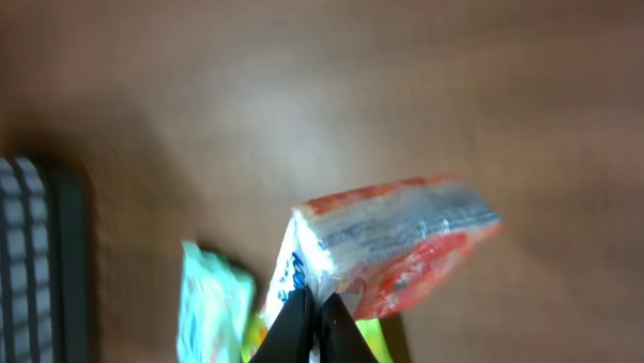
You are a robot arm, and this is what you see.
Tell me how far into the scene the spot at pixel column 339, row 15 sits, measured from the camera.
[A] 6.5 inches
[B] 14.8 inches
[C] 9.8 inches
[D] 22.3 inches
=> [C]
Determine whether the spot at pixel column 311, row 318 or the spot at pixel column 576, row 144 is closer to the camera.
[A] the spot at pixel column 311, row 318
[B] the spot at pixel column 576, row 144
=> [A]
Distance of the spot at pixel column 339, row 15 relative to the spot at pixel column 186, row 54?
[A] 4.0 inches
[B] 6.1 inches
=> [B]
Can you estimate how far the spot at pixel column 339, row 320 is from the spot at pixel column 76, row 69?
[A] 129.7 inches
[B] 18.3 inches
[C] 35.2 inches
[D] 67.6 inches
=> [B]
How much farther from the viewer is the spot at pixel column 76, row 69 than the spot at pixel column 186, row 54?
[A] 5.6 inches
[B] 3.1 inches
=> [B]
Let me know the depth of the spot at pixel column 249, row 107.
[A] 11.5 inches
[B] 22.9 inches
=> [A]
